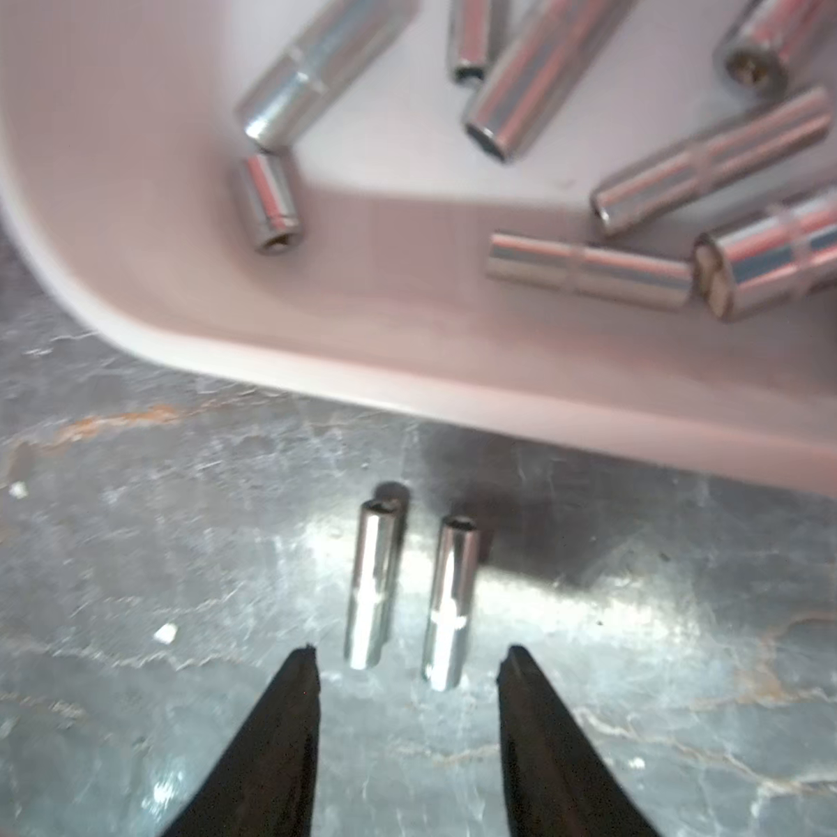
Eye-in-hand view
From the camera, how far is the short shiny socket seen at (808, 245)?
I'd estimate 3.8 in.
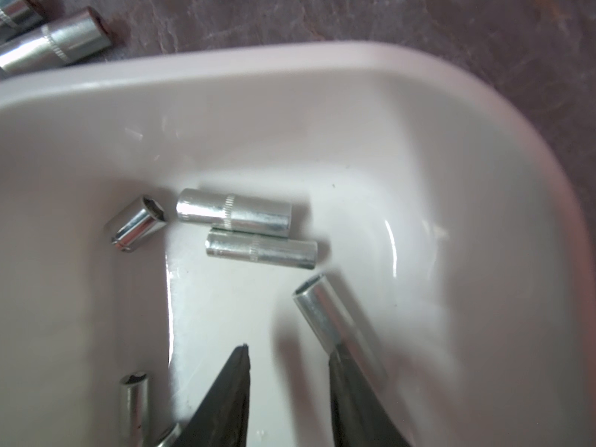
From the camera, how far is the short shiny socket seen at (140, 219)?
I'd estimate 4.3 in.
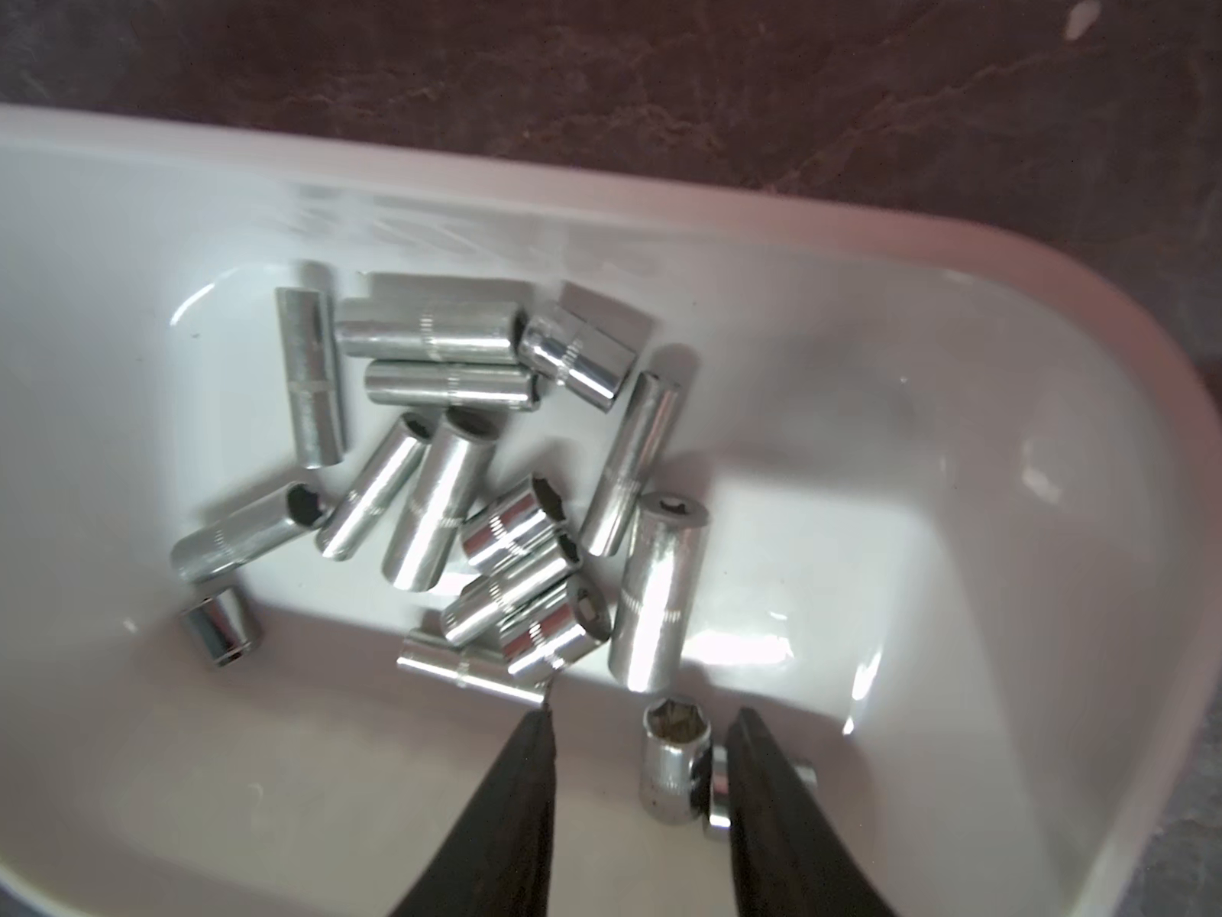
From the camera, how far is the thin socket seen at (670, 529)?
I'd estimate 5.2 in.
